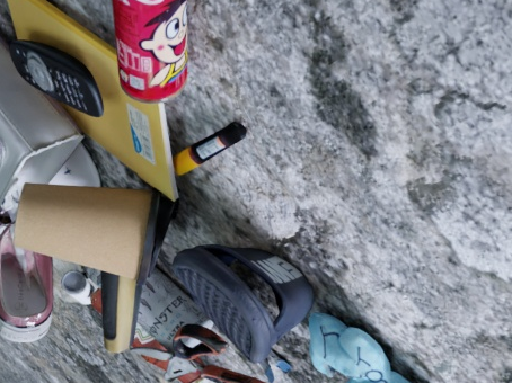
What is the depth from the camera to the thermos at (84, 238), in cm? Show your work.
Edge pixels: (18, 205), (161, 243)
Actual span across the view ≈ 13.6 cm
Span in pixels = sqrt((161 - 18)^2 + (243 - 205)^2) = 148 px
Focal length ≈ 1030 px
Distance from the camera = focal length * actual span / span in pixels = 1030 * 13.6 / 148 = 94.6 cm
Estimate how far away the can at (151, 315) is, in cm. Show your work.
Edge pixels: (91, 295), (211, 327)
Actual span across the view ≈ 13.2 cm
Span in pixels = sqrt((211 - 91)^2 + (327 - 295)^2) = 124 px
Distance from the camera = focal length * actual span / span in pixels = 1030 * 13.2 / 124 = 109.6 cm
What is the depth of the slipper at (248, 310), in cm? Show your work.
Edge pixels: (177, 253), (268, 355)
Actual span across the view ≈ 12.0 cm
Span in pixels = sqrt((268 - 177)^2 + (355 - 253)^2) = 137 px
Distance from the camera = focal length * actual span / span in pixels = 1030 * 12.0 / 137 = 90.2 cm
